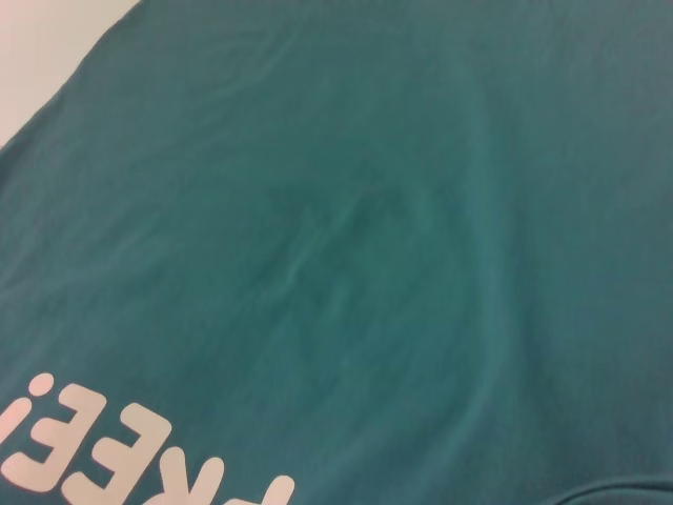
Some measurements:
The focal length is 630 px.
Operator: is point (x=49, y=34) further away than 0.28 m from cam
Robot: yes
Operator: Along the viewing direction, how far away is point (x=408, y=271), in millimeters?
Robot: 342 mm
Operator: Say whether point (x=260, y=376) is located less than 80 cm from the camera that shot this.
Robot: yes
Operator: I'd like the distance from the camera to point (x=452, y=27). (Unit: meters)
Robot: 0.471 m
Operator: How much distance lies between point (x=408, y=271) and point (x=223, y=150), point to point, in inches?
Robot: 6.8 in
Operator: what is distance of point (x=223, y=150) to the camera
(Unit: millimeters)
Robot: 438 mm
